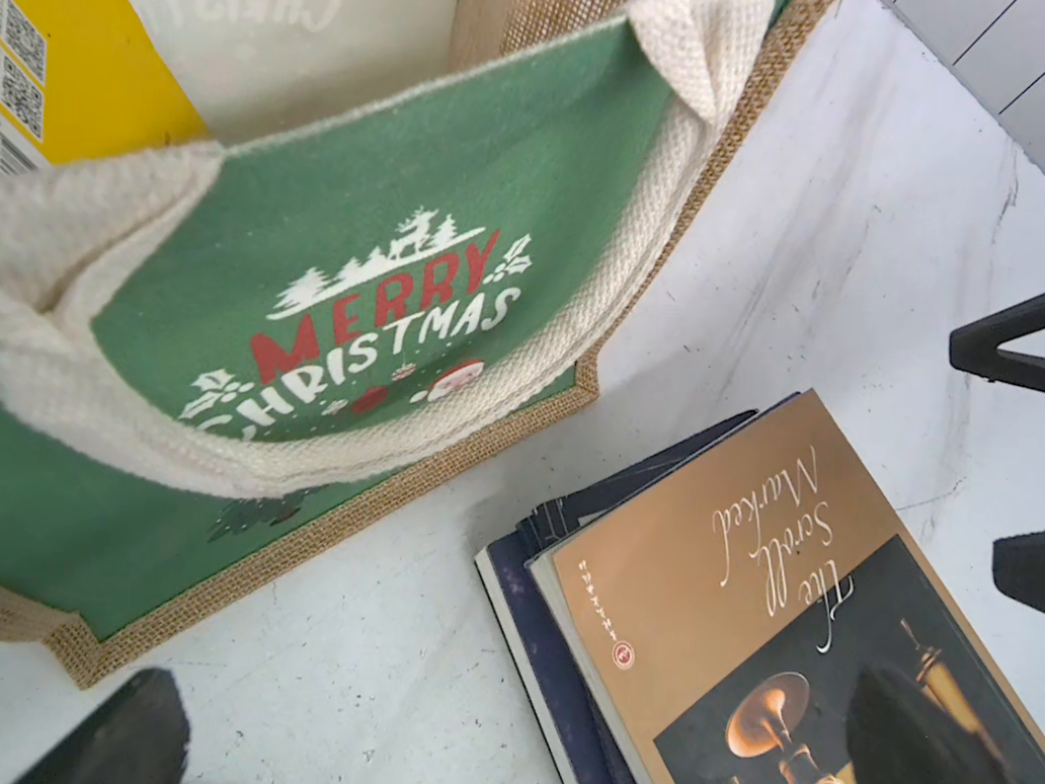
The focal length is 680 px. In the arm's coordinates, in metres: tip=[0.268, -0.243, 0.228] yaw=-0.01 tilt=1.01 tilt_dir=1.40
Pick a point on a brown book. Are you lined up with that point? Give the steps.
Brown book: pixel (755, 581)
Where the gripper would land if it went straight down: (372, 718)
Gap right in the image ≈ 0.131 m
Gap up in the image ≈ 0.041 m
Image right, in the arm's axes = (cos(yaw), sin(yaw)) = (cos(-0.01), sin(-0.01)) = (1.000, -0.010)
Image up, in the arm's axes = (-sin(yaw), cos(yaw)) = (0.010, 1.000)
Move = gap right × image right + gap up × image up = 0.131 × (1.000, -0.010) + 0.041 × (0.010, 1.000) = (0.131, 0.040) m
New position = tip + move = (0.268, -0.243) + (0.131, 0.040) = (0.399, -0.203) m
Length of the move = √(0.131² + 0.040²) = 0.137 m
Lined up (within 0.02 m)? 0.137 ≥ 0.02, so no
